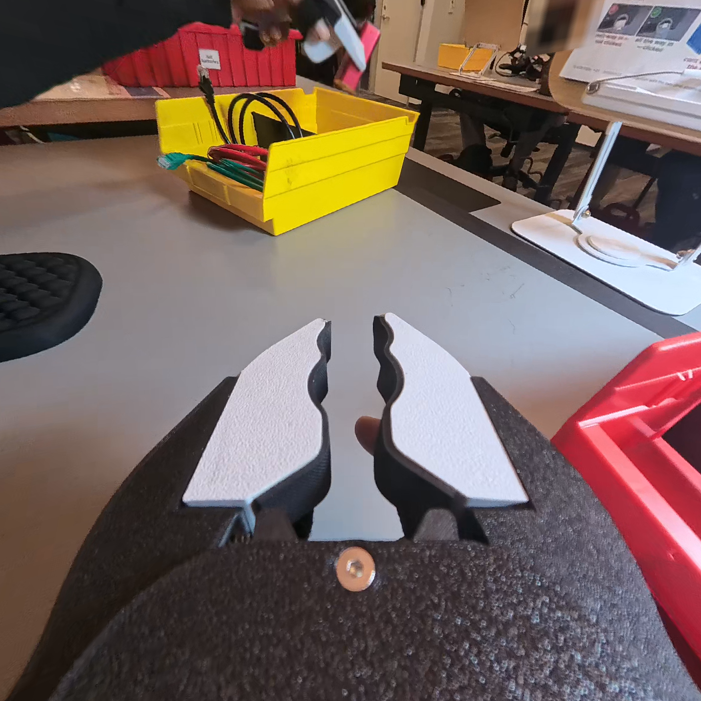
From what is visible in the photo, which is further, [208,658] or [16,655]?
[16,655]

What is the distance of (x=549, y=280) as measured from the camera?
368mm

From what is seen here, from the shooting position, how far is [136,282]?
1.021 ft

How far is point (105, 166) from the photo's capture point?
496 mm

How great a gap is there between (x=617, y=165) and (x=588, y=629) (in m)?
1.82

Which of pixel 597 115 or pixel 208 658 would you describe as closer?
pixel 208 658

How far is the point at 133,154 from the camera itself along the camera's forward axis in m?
0.54

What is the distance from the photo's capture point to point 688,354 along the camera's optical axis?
0.15 m

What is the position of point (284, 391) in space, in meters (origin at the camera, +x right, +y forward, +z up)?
(-0.018, 0.090, -0.011)

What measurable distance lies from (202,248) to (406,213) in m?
0.28

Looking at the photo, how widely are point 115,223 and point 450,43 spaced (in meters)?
5.79

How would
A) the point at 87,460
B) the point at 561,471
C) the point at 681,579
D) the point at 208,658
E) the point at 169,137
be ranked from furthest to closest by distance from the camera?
the point at 169,137 > the point at 87,460 > the point at 681,579 > the point at 561,471 > the point at 208,658

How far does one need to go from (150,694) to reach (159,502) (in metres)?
0.03

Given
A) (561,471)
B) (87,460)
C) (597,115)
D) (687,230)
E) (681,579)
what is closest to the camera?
(561,471)

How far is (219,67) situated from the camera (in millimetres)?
691

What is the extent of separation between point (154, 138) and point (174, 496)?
2.505 ft

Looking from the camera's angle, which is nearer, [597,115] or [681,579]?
[681,579]

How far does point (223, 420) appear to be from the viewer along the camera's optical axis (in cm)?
8.1

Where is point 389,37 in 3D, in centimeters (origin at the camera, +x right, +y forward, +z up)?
(55.2, 446.5, 447.8)

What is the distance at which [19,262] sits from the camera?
0.28m

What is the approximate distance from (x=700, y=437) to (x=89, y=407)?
0.40 m

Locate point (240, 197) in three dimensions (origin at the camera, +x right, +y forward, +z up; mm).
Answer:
(-123, 359, 172)

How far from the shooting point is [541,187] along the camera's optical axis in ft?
5.77
